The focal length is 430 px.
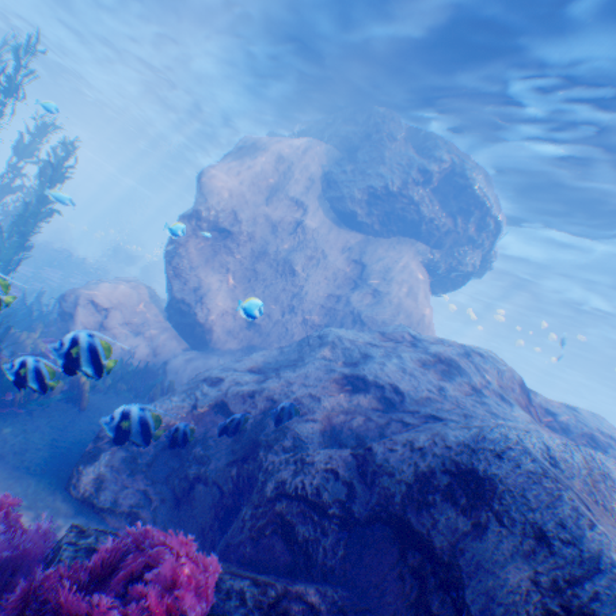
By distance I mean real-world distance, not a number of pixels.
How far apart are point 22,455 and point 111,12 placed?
19.1 meters

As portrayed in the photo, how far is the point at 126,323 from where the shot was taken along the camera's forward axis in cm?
1160

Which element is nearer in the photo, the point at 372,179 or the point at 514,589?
the point at 514,589

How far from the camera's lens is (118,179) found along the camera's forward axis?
207ft

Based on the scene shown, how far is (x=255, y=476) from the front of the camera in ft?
19.0

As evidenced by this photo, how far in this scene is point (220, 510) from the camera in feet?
19.3

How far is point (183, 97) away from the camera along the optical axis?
22714 mm

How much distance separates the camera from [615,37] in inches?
353

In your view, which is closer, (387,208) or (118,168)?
(387,208)

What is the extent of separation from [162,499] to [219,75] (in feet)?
59.3

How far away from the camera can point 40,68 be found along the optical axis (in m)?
29.7

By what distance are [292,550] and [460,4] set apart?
38.2 feet

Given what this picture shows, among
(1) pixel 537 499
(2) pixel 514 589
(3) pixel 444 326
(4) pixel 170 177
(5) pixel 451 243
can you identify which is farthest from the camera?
(3) pixel 444 326

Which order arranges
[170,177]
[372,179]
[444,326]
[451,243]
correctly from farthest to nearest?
1. [444,326]
2. [170,177]
3. [451,243]
4. [372,179]

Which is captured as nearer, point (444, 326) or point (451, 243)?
point (451, 243)

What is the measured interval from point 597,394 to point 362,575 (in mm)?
53667

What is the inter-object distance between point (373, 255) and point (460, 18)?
696cm

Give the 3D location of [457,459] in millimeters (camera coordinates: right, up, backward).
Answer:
(1531, -1528, -4553)

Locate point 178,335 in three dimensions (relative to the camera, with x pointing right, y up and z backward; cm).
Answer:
(-356, -72, -1198)

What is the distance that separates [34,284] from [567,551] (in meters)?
22.5

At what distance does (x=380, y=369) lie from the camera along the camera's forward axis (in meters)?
8.10

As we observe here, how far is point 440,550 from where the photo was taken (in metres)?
4.00

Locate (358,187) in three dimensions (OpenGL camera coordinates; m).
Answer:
(1.69, 4.03, -14.21)
